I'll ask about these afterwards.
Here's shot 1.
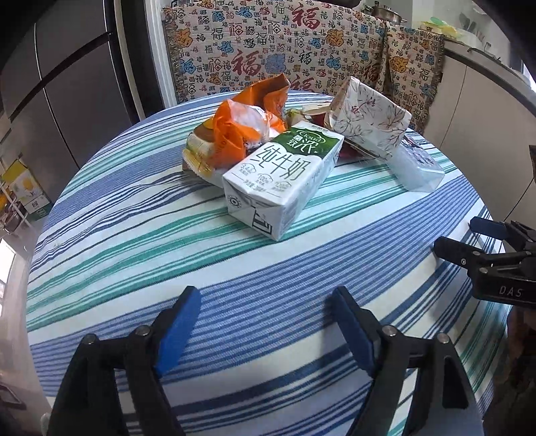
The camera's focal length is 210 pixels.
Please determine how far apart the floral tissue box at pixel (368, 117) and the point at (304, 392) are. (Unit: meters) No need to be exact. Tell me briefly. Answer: Best guess: 0.24 m.
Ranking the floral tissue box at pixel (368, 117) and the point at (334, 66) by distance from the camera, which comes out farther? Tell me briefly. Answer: The point at (334, 66) lies farther out.
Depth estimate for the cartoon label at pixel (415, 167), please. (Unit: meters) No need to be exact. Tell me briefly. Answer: That's 0.17 m.
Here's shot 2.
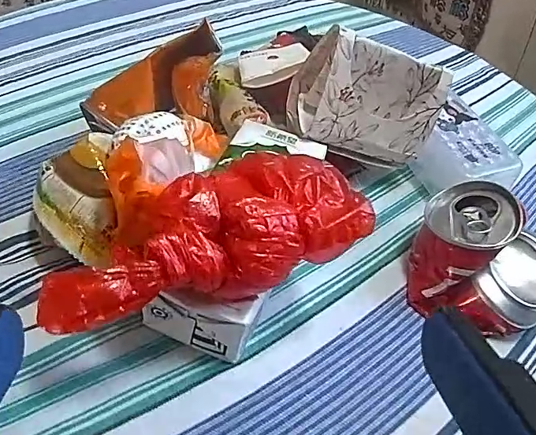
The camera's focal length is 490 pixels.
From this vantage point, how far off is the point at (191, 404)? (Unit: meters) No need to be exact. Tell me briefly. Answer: Roughly 0.20 m.
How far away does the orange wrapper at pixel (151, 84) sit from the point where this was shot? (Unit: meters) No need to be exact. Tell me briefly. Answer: Its depth is about 0.25 m.
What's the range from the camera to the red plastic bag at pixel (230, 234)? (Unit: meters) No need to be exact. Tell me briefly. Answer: Approximately 0.18 m.
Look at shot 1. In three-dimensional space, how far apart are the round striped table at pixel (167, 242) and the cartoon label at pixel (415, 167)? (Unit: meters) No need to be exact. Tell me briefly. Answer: About 0.26 m, straight-line.
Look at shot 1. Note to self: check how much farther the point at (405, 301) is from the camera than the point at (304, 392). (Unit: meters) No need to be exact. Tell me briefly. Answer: Around 0.03 m, I think.
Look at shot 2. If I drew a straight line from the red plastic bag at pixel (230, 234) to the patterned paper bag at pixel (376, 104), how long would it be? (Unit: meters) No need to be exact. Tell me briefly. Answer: Approximately 0.13 m.
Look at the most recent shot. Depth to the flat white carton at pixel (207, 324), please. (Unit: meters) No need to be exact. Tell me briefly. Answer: 0.20 m or so.
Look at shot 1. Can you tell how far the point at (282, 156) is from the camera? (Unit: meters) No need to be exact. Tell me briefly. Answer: Approximately 0.15 m.
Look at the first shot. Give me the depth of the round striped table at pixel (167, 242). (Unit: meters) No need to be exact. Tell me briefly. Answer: Around 0.16 m.
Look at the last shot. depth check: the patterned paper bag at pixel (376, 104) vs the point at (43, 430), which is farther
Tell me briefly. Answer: It's the patterned paper bag at pixel (376, 104).
